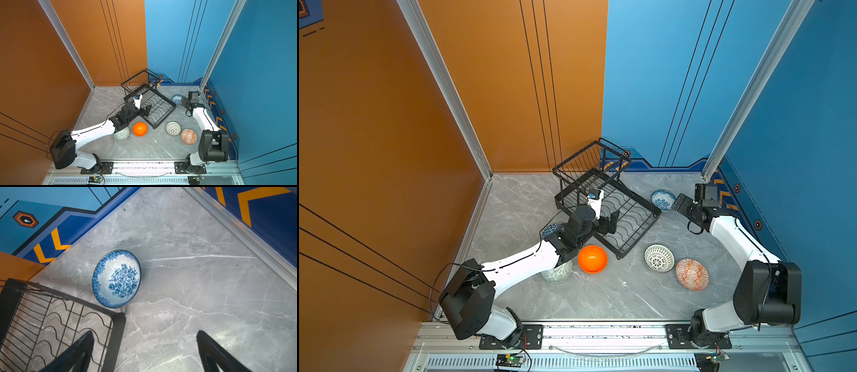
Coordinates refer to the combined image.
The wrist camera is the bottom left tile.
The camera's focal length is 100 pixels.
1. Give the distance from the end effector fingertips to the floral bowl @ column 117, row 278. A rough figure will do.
around 196 millimeters
